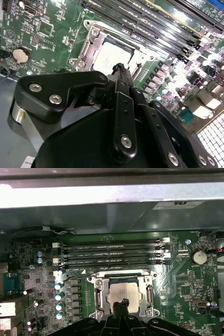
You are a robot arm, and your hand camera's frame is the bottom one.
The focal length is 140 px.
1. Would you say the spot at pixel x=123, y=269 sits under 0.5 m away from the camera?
Yes.
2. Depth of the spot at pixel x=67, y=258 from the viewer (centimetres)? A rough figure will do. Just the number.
20
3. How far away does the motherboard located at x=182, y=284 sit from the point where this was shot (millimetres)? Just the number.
207
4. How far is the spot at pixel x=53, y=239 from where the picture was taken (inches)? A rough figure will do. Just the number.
8
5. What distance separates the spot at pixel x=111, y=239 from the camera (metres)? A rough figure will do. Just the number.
0.20
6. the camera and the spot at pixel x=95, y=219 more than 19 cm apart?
No.
